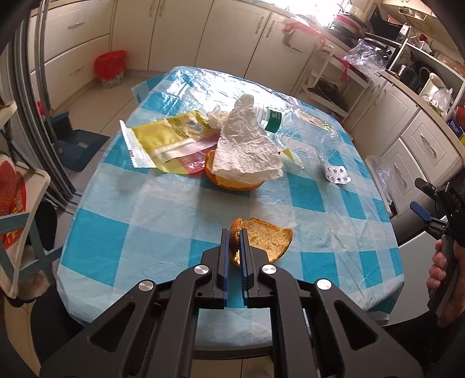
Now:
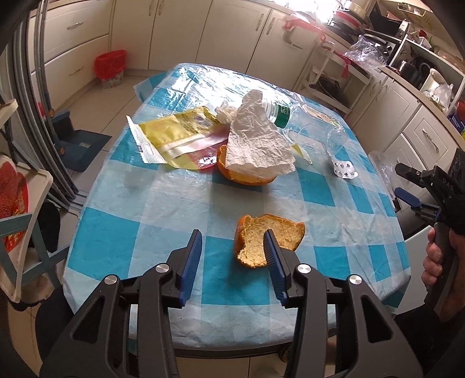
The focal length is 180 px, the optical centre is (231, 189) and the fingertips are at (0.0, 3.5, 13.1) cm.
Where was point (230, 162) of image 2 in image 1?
[217, 167]
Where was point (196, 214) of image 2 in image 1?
[182, 218]
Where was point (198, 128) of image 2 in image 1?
[189, 133]
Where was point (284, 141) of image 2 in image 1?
[272, 147]
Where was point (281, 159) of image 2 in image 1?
[268, 165]
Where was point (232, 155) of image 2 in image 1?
[220, 160]
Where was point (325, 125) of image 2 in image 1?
[317, 130]
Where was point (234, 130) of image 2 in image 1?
[224, 135]
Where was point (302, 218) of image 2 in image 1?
[289, 224]
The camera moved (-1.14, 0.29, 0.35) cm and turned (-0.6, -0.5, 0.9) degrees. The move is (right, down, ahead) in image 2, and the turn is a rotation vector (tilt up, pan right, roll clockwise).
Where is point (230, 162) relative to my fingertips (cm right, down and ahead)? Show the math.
Same point in image 1: (217, 167)
Lens distortion: small
Corrected for the turn = (217, 167) rotated by (0.6, 0.5, -0.9) degrees = (218, 165)
Disparity in x = 218 - 230 = -12 px
Pixels from centre = 218 - 231 = -13 px
Depth = (focal length · move right - pixels from centre · move ahead) / disparity = (180 · (-1.14) - (-13) · 0.35) / (-12) = (-205.2 - (-4.55)) / (-12) = -200.65 / (-12) = 16.7 cm
Right of the camera = (x - centre x) · depth / focal length = (230 - 231) · 16.7 / 180 = -0.1 cm
Down from the camera = (y - centre y) · depth / focal length = (162 - 189) · 16.7 / 180 = -2.5 cm
From the fingertips = (right, down, depth) - fingertips = (-0.1, -2.5, 16.7) - (0.0, 3.5, 13.1) = (-0.1, -6.0, 3.6) cm
Is that point where the fingertips would close? no
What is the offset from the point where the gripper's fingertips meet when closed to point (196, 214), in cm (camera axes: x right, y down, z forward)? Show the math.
Same point in image 1: (182, 218)
Lens distortion: small
Corrected for the turn = (182, 218) rotated by (0.6, 0.5, -0.9) degrees = (184, 217)
Disparity in x = 184 - 196 = -12 px
Pixels from centre = 184 - 231 = -47 px
Depth = (focal length · move right - pixels from centre · move ahead) / disparity = (180 · (-1.14) - (-47) · 0.35) / (-12) = (-205.2 - (-16.45)) / (-12) = -188.75 / (-12) = 15.7 cm
Right of the camera = (x - centre x) · depth / focal length = (196 - 231) · 15.7 / 180 = -3.1 cm
Down from the camera = (y - centre y) · depth / focal length = (214 - 189) · 15.7 / 180 = 2.2 cm
From the fingertips = (right, down, depth) - fingertips = (-3.1, 2.2, 15.7) - (0.0, 3.5, 13.1) = (-3.1, -1.3, 2.6) cm
Is that point where the fingertips would close? no
